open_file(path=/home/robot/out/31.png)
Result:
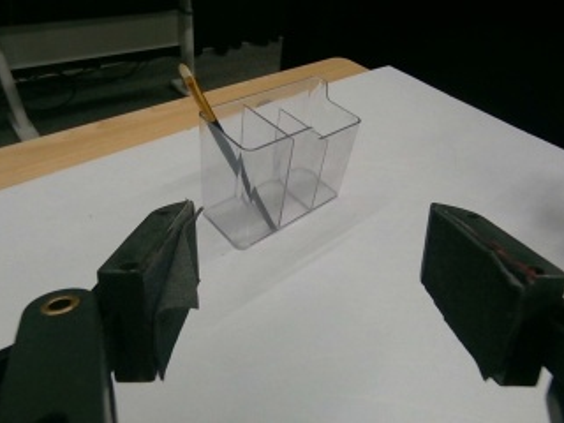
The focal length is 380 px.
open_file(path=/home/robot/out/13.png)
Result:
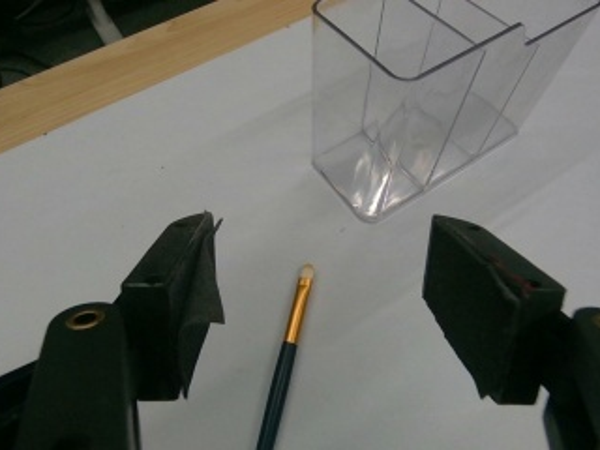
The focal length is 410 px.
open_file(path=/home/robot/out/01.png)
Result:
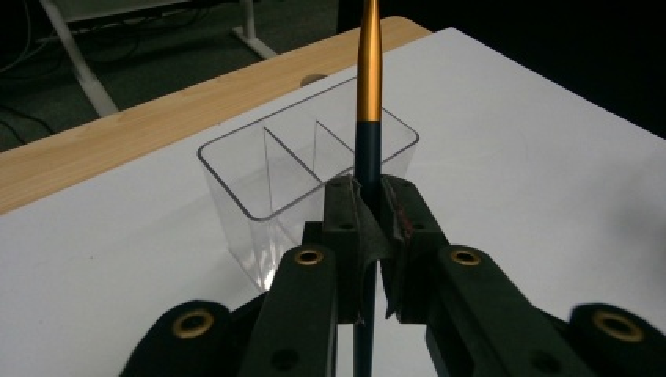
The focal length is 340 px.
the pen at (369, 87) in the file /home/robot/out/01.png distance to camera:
109 millimeters
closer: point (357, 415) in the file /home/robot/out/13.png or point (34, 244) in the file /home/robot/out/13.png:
point (357, 415) in the file /home/robot/out/13.png
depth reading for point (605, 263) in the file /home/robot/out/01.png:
281 millimeters
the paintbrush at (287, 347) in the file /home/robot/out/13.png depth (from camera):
195 millimeters
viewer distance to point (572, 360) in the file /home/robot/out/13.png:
64 millimeters
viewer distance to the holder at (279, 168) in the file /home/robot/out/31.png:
283 millimeters
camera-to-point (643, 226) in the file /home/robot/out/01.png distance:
309 millimeters
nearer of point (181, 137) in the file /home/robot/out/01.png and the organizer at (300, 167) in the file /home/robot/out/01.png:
the organizer at (300, 167) in the file /home/robot/out/01.png
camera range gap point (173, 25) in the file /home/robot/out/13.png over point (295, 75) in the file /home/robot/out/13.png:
68 millimeters
